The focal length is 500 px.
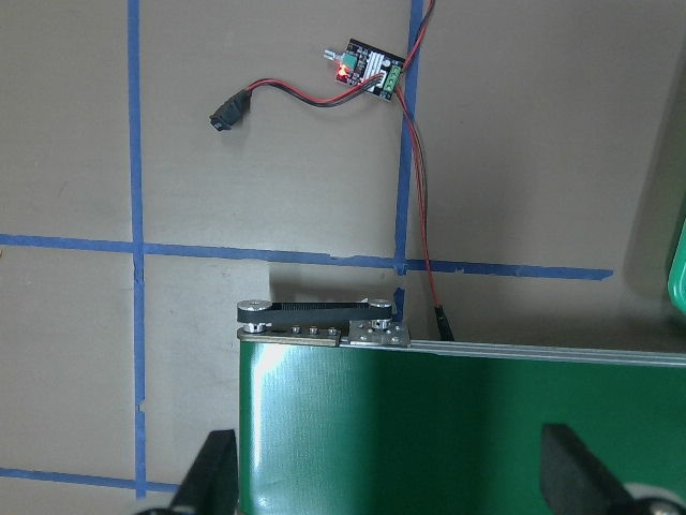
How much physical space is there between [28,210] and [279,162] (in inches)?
9.36

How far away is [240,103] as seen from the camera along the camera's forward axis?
1.370ft

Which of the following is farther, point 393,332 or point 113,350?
point 113,350

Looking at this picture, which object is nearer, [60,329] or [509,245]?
[509,245]

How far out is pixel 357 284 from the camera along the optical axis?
0.449 metres

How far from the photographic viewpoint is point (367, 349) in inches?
15.07

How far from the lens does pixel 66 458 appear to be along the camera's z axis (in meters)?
0.494

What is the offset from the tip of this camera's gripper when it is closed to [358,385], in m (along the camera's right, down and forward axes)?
(-0.003, 0.041, 0.226)

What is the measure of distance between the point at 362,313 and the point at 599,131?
0.250 m

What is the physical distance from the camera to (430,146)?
42.6 cm

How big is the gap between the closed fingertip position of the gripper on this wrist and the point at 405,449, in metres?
0.252

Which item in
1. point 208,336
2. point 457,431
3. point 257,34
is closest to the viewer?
point 457,431

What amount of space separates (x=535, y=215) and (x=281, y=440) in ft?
0.932

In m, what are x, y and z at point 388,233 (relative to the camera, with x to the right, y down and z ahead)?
(0.038, -0.023, 0.440)

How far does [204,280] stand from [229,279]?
0.95 inches

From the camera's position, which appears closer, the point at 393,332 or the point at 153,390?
the point at 393,332

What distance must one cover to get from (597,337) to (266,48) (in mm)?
383

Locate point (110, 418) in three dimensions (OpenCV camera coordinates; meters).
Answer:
(-0.229, 0.155, 0.484)

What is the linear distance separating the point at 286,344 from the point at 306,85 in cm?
21.9

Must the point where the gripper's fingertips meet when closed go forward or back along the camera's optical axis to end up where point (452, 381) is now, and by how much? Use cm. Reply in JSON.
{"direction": "forward", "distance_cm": 22.1}

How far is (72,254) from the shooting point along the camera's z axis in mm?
460

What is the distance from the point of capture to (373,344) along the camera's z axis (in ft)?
1.262

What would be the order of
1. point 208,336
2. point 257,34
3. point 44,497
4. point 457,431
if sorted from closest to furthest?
point 457,431 → point 257,34 → point 208,336 → point 44,497

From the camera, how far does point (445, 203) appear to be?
43.3cm

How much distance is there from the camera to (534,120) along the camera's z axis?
0.417m

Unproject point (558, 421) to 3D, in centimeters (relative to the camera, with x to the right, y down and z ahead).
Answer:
(16.3, 12.4, 38.1)

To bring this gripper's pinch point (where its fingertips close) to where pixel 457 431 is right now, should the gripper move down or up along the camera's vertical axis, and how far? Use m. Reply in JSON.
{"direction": "down", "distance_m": 0.077}
